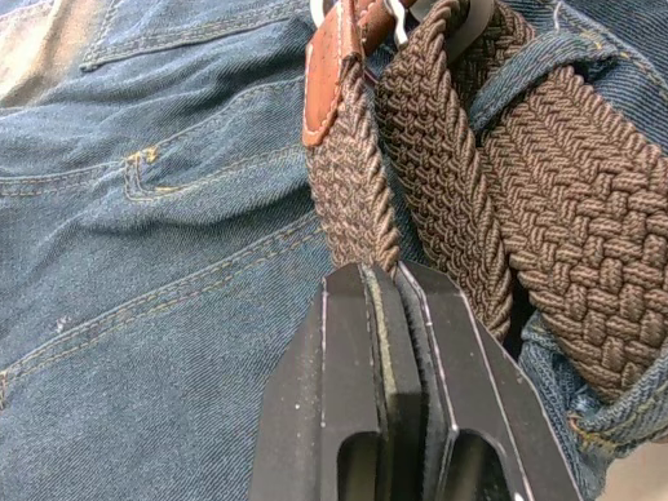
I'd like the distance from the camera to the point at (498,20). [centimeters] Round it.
13 cm
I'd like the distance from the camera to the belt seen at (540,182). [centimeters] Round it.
11 cm
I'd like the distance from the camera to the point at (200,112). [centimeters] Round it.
24 cm
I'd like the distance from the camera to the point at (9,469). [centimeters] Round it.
20 cm
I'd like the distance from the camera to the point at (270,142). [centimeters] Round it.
21 cm
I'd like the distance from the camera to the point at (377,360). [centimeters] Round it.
7 cm
